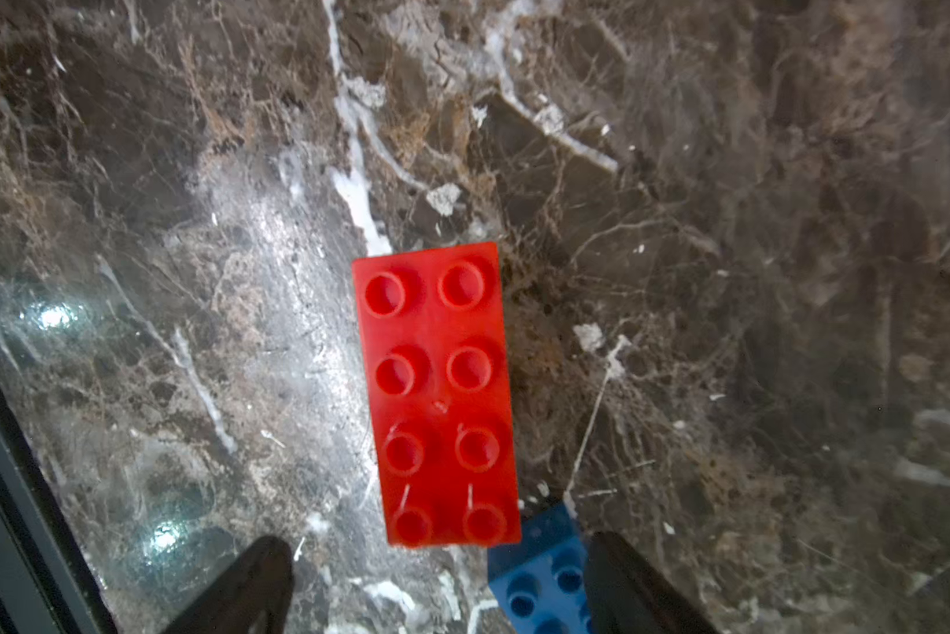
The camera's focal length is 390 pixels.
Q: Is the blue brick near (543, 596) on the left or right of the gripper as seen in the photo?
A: right
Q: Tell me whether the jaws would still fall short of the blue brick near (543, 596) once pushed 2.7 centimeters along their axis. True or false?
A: False.
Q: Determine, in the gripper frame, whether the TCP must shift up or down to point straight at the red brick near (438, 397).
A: up
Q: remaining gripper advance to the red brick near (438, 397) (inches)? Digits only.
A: 0.3
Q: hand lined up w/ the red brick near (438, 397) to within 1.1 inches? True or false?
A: False.
